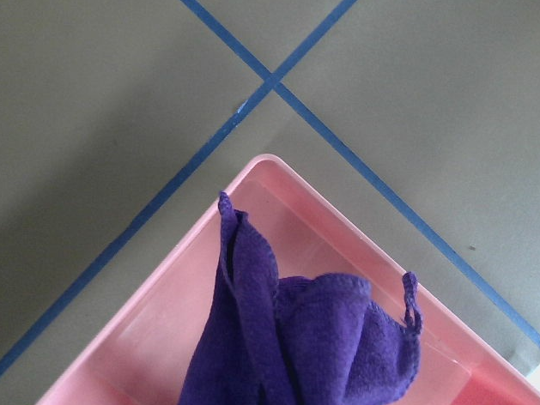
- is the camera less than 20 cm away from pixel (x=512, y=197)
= no
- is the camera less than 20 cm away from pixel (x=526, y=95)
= no
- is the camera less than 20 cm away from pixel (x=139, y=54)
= no
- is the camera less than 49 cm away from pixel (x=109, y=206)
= yes
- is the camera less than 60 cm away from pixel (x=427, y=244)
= yes
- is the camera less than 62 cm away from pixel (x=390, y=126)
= yes
